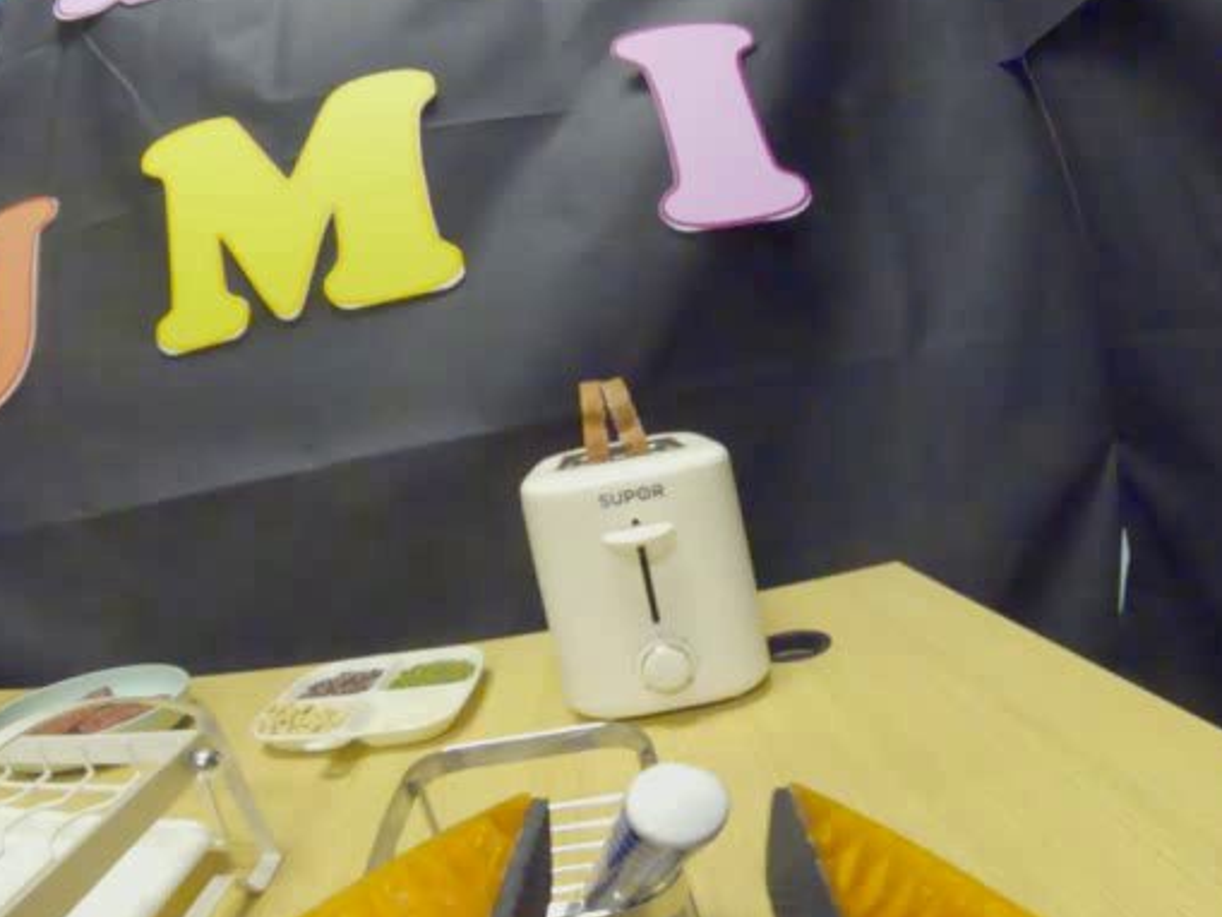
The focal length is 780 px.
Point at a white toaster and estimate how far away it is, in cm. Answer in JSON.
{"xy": [632, 522], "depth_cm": 39.0}
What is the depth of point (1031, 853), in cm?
23.2
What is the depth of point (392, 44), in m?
0.63
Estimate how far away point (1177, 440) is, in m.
0.64
